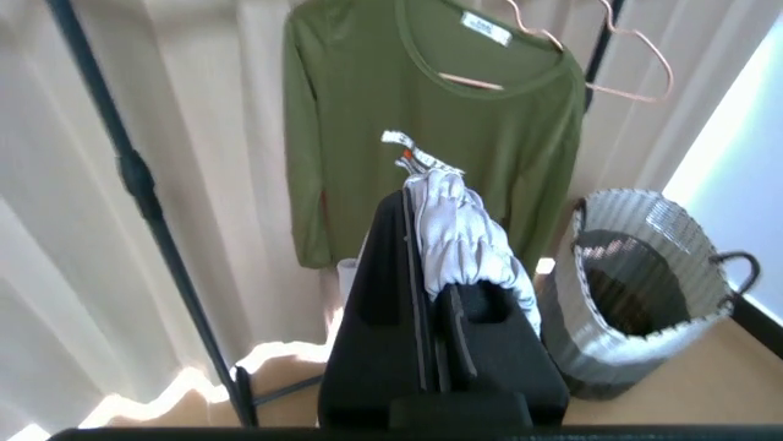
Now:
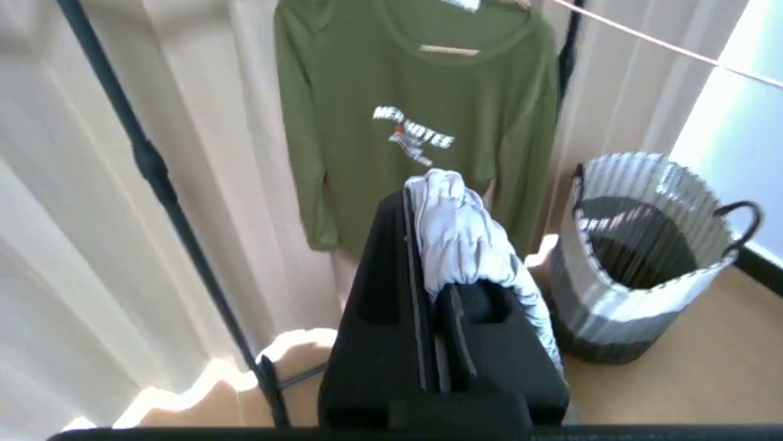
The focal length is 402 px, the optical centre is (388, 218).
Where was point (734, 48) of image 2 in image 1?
[737, 93]
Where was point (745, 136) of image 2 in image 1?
[739, 181]
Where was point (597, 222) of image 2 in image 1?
[592, 255]
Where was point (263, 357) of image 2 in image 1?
[239, 368]
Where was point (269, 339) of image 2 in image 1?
[246, 350]
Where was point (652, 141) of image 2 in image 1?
[647, 179]
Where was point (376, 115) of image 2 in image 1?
[384, 139]
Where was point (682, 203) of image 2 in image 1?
[677, 244]
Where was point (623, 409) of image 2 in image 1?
out of view
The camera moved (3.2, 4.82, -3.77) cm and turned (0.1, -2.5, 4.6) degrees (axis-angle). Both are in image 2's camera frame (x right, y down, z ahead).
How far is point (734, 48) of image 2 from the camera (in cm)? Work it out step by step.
Same point in image 1: (737, 93)
Lens distortion: small
Without the rotation = (737, 93) rotated by (-0.1, 2.5, -4.6) degrees = (757, 59)
Disparity in x = 757 - 734 = 23 px
Pixels from centre = 757 - 388 = 369 px
Depth = (focal length * move right - pixels from centre * move ahead) / disparity = (402 * 3.2 - 369 * (-3.77)) / 23 = (1286.4 - (-1391.13)) / 23 = 2677.53 / 23 = 116.4 cm
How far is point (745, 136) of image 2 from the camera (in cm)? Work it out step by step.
Same point in image 1: (739, 181)
Lens distortion: small
Without the rotation = (739, 181) rotated by (-0.1, 2.5, -4.6) degrees = (767, 150)
Disparity in x = 767 - 745 = 22 px
Pixels from centre = 767 - 388 = 379 px
Depth = (focal length * move right - pixels from centre * move ahead) / disparity = (402 * 3.2 - 379 * (-3.77)) / 22 = (1286.4 - (-1428.83)) / 22 = 2715.23 / 22 = 123.4 cm
